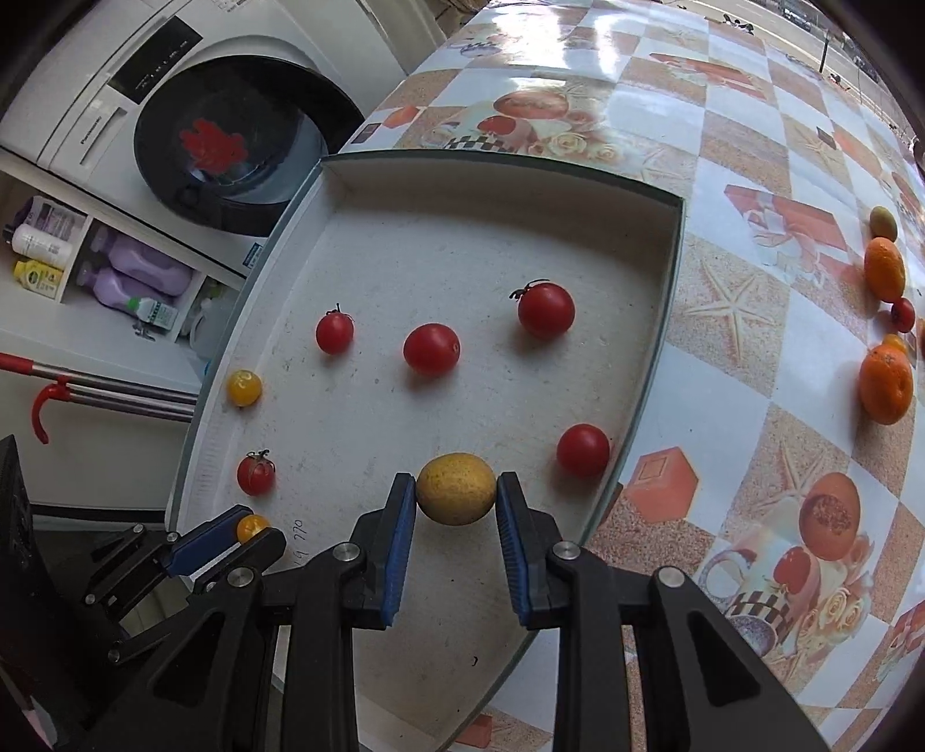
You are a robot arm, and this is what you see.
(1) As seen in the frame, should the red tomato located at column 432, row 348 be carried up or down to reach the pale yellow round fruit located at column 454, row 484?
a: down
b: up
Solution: a
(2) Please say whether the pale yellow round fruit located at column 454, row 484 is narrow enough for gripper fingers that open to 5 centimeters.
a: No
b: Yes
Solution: b
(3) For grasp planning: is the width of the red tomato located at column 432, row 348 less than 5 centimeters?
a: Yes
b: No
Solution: a
